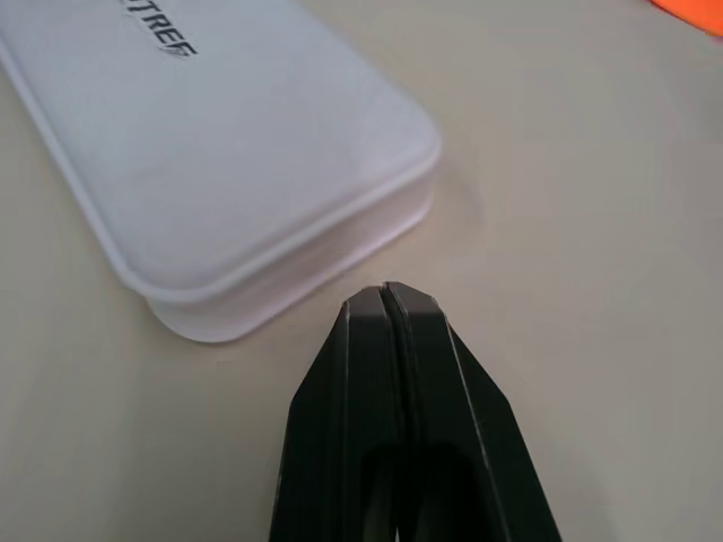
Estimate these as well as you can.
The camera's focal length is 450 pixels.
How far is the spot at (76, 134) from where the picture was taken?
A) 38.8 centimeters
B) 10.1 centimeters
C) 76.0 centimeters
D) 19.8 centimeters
B) 10.1 centimeters
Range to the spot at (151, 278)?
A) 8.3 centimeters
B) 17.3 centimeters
A) 8.3 centimeters
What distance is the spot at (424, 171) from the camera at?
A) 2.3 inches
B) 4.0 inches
B) 4.0 inches
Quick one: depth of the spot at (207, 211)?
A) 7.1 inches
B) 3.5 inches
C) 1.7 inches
B) 3.5 inches
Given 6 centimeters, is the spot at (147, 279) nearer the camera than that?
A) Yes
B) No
B) No
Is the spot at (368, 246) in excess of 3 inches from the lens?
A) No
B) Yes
B) Yes
